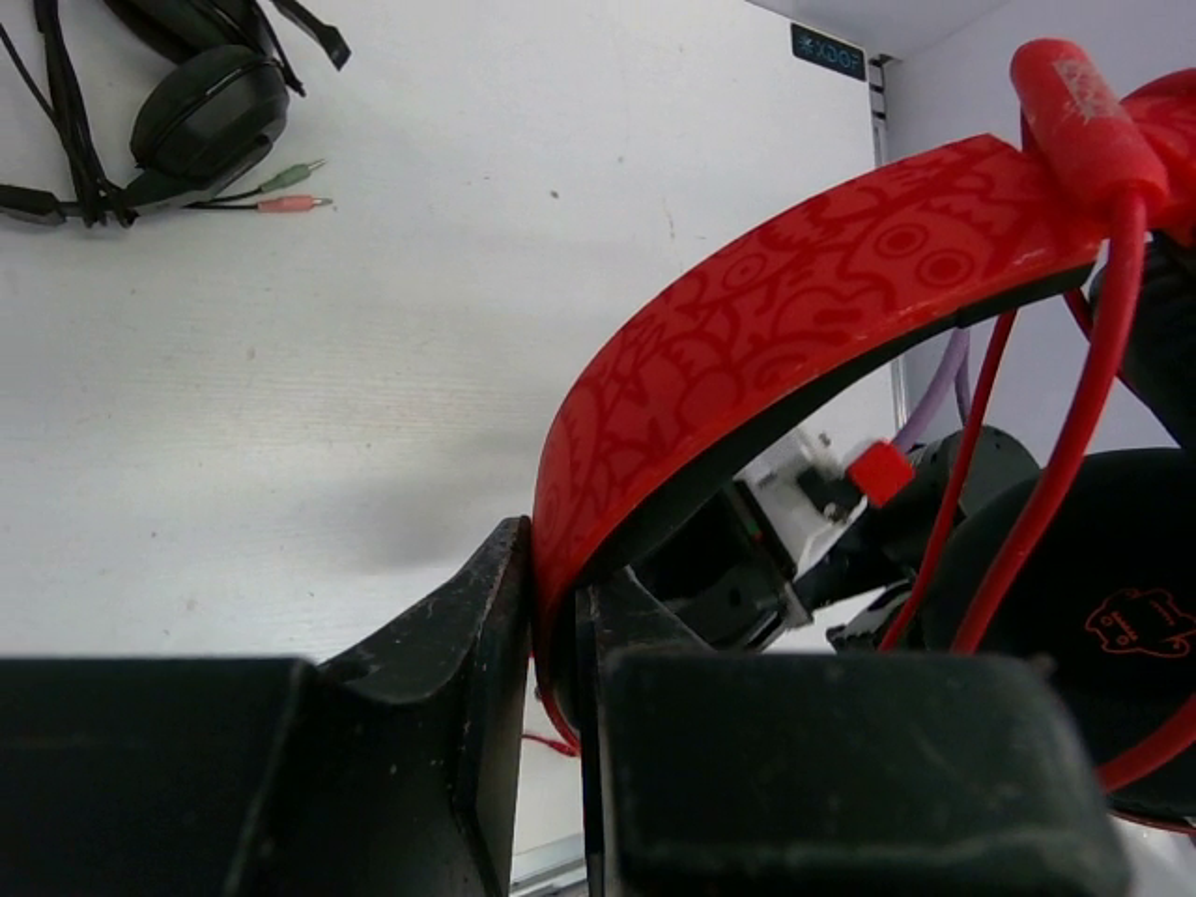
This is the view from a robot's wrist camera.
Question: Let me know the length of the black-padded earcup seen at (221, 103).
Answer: About 8.8 cm, I think.

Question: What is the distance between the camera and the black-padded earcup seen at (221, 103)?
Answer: About 37.6 cm from the camera.

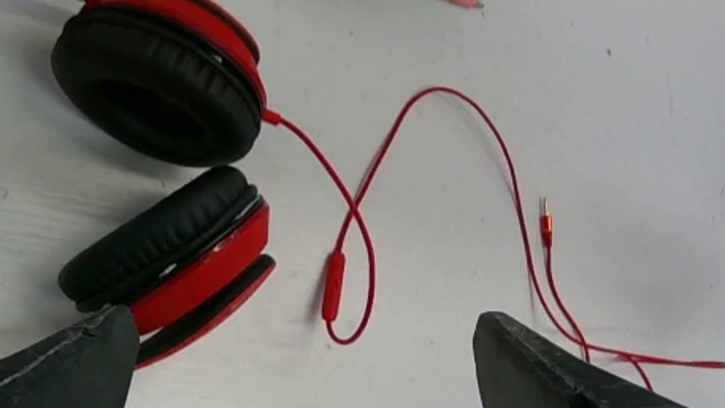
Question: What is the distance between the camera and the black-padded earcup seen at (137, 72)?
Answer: About 23.4 cm from the camera.

